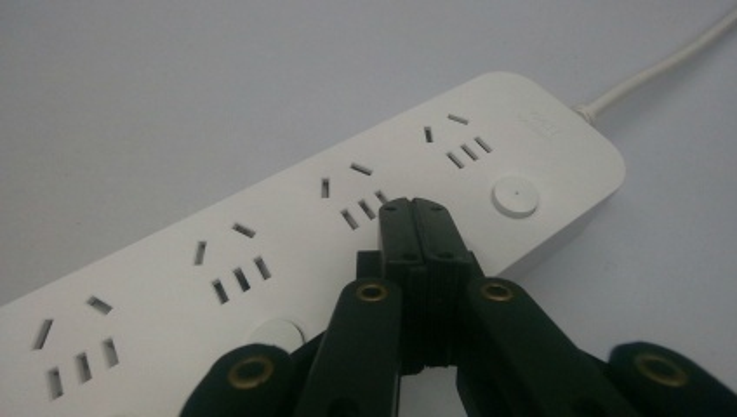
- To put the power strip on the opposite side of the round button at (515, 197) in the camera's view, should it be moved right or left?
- Right
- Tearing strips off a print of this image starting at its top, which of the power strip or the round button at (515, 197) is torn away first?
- The round button
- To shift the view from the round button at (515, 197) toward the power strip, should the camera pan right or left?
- Left
